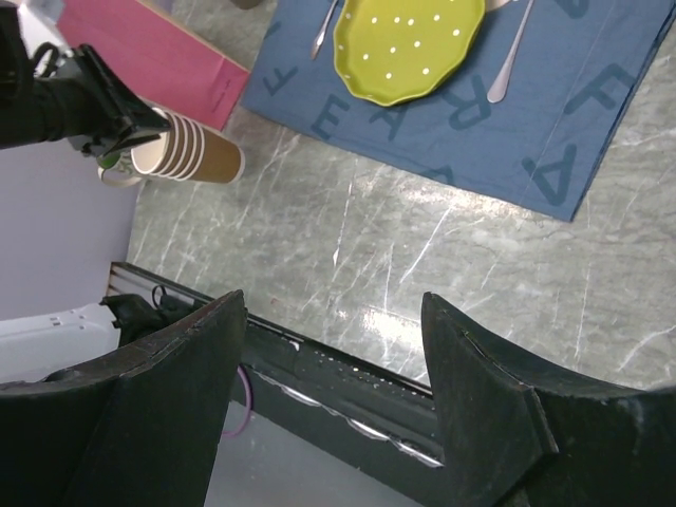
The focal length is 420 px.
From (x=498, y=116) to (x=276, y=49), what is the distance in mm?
360

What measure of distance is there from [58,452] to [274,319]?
21.55 inches

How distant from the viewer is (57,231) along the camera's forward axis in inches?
29.64

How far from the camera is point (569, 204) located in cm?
39.2

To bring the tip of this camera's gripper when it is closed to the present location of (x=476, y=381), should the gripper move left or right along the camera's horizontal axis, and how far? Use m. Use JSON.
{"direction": "right", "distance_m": 0.032}

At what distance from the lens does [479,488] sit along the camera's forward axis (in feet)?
0.274

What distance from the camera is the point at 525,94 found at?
420mm

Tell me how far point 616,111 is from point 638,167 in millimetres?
56

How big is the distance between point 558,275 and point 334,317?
268mm

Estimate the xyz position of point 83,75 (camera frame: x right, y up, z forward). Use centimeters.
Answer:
(-25.9, 17.4, 40.6)

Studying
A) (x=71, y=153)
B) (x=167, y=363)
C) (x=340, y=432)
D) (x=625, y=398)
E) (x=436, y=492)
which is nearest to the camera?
(x=625, y=398)

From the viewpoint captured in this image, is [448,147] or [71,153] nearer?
[448,147]

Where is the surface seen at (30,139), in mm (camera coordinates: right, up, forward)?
(-289, 102, 376)

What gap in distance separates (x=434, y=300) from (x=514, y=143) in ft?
1.141

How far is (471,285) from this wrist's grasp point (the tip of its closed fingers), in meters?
0.324

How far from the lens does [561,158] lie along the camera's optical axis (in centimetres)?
39.9

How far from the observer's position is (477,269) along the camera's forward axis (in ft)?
1.441

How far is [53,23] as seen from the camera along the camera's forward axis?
0.414 metres

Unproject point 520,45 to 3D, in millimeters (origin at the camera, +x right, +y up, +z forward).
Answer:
(181, 213, 426)

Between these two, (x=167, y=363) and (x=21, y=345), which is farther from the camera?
(x=21, y=345)

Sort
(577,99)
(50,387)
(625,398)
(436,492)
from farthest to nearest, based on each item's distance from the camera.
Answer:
(436,492) → (577,99) → (50,387) → (625,398)

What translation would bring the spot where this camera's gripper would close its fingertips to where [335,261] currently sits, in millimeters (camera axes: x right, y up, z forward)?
(-8, 5, 393)

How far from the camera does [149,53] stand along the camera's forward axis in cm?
53.9

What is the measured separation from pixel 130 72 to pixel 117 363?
573mm

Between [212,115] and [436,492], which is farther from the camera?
[212,115]

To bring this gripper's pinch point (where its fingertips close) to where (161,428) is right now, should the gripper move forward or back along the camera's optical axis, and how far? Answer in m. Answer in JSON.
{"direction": "back", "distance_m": 0.066}

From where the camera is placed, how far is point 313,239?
566mm
